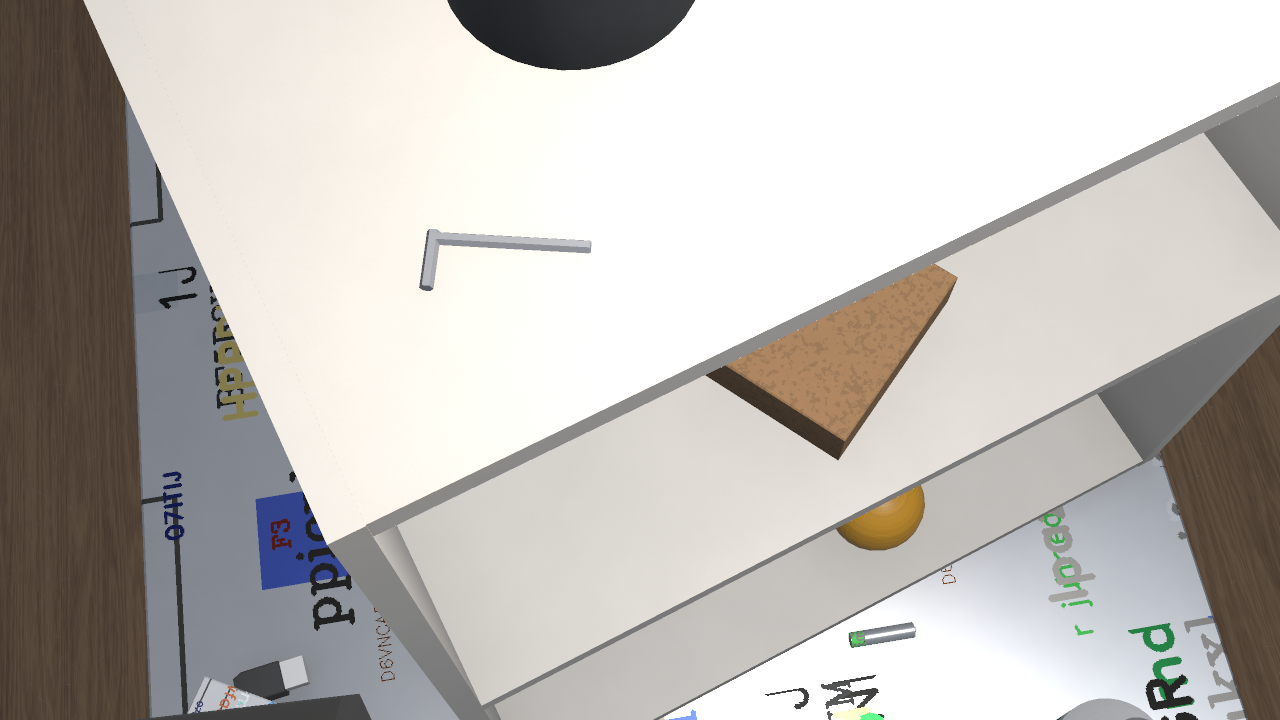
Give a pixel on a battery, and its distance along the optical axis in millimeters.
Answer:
[882, 635], 988 millimeters

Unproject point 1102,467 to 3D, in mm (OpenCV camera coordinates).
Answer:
(325, 75, 1031)

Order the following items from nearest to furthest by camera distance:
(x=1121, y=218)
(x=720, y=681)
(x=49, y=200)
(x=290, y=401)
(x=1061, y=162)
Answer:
(x=290, y=401) < (x=1061, y=162) < (x=1121, y=218) < (x=720, y=681) < (x=49, y=200)

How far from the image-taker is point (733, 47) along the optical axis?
471mm

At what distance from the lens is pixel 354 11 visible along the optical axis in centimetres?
47.8

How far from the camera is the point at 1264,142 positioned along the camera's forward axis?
29.60 inches

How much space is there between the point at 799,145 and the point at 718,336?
0.070 m

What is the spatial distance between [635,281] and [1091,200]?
1.387 ft

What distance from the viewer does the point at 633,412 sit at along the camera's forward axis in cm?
73.7

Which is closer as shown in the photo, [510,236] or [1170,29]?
[510,236]

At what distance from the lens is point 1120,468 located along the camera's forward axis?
1.030 m

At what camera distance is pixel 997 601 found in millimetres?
1006

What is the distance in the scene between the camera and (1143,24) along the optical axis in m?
0.473

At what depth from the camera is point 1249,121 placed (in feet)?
2.479

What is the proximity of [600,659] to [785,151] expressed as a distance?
1.946ft

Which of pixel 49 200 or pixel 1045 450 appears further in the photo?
pixel 49 200

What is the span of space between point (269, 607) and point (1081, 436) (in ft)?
1.902

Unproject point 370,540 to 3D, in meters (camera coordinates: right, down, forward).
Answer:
(-0.077, 0.052, 0.422)
